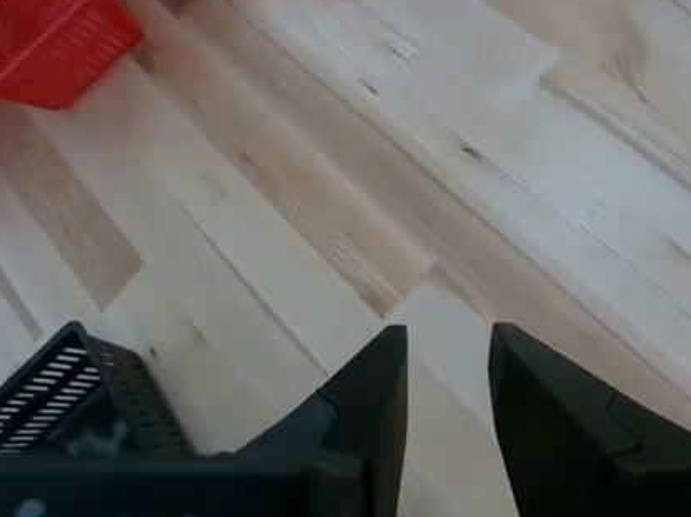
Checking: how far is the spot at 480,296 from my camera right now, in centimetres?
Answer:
That's 28cm.
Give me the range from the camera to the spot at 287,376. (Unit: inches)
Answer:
12in from the camera.
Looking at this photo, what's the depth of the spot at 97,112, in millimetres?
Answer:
Maybe 412mm.
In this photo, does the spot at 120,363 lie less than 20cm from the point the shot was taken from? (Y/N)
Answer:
N
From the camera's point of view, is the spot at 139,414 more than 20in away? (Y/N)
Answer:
N
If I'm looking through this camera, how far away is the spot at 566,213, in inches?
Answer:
Depth: 11in.
